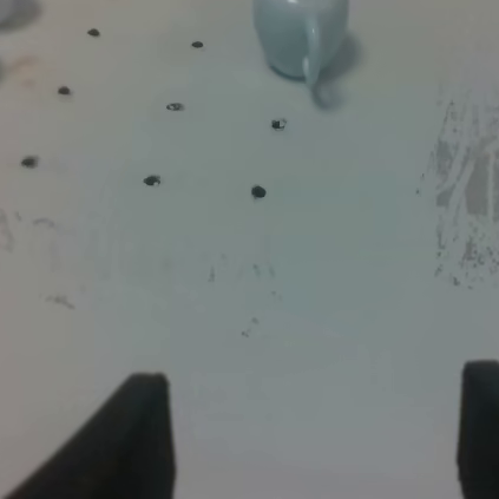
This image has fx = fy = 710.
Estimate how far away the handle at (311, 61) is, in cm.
51.3
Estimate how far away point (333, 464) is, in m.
0.350
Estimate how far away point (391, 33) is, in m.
0.581
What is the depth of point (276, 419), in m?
0.365
